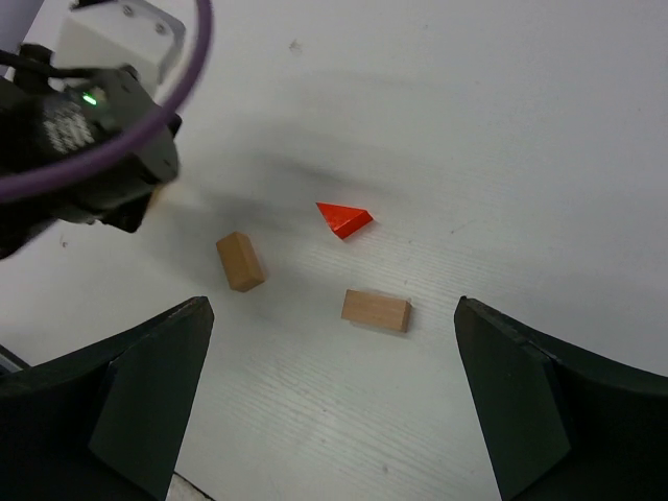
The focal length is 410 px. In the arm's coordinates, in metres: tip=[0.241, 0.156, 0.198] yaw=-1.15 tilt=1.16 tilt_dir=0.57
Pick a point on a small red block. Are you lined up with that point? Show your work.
Small red block: at (344, 219)
Where the gripper would land if lowered vertically: (412, 339)
Error right in the picture ≈ -0.047 m
Error up in the picture ≈ 0.098 m
Picture right, in the arm's axes = (cos(yaw), sin(yaw)) = (cos(-1.15), sin(-1.15)) = (0.408, -0.913)
Picture up, in the arm's axes = (-sin(yaw), cos(yaw)) = (0.913, 0.408)
Move = error right × picture right + error up × picture up = -0.047 × (0.408, -0.913) + 0.098 × (0.913, 0.408) = (0.070, 0.083) m
New position = tip + move = (0.241, 0.156) + (0.070, 0.083) = (0.311, 0.239) m
Distance to move = √(0.070² + 0.083²) = 0.109 m
Lined up (within 0.02 m)? 0.109 ≥ 0.02, so no
